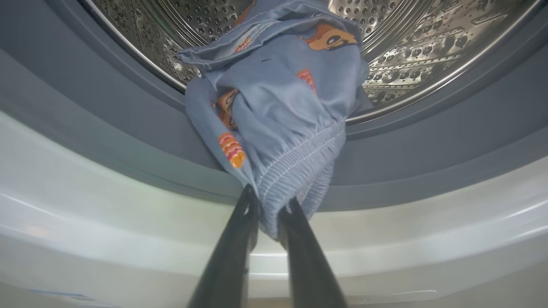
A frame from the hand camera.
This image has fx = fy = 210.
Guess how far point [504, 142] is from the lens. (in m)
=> 0.095 m from the camera.
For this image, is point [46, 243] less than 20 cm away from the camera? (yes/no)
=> yes
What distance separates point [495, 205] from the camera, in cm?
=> About 12.1 cm.
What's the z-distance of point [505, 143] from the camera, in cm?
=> 9.5 cm.
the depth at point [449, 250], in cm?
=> 14.7 cm.
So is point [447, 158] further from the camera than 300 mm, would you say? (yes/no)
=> no
